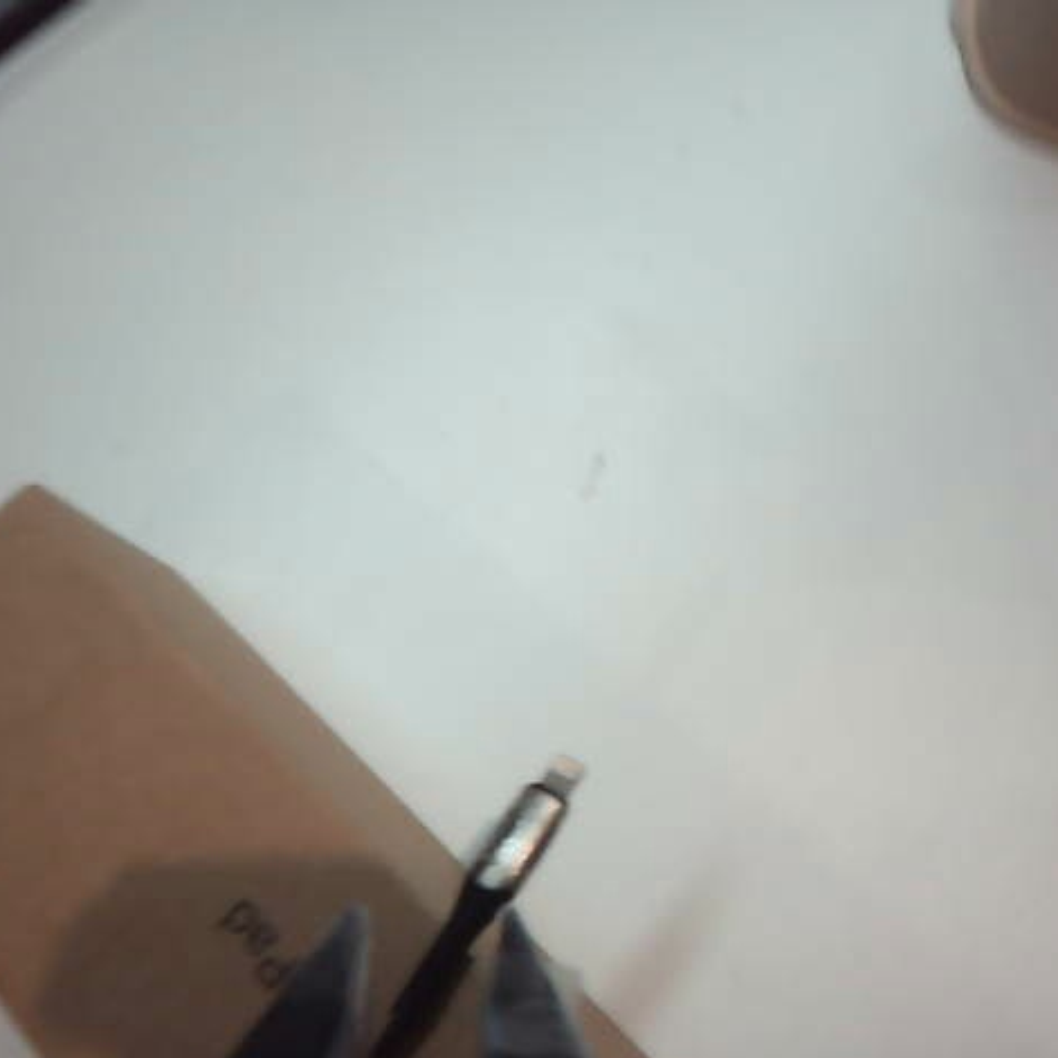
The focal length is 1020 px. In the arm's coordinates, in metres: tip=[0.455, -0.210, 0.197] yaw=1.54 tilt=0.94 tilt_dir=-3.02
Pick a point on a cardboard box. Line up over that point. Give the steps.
Cardboard box: at (135, 825)
Spot straight below the gripper: (612, 980)
Error right in the image ~ -0.081 m
Error up in the image ~ 0.024 m
Image right, in the arm's axes = (cos(yaw), sin(yaw)) = (cos(1.54), sin(1.54)) = (0.031, 1.000)
Image up, in the arm's axes = (-sin(yaw), cos(yaw)) = (-1.000, 0.031)
Move = error right * image right + error up * image up = -0.081 * (0.031, 1.000) + 0.024 * (-1.000, 0.031) = (-0.027, -0.080) m
New position = tip + move = (0.455, -0.210) + (-0.027, -0.080) = (0.428, -0.290) m
Distance to move = sqrt((-0.027)**2 + (-0.080)**2) = 0.084 m
Lined up to begin with (within 0.02 m)? 0.084 >= 0.02, so no
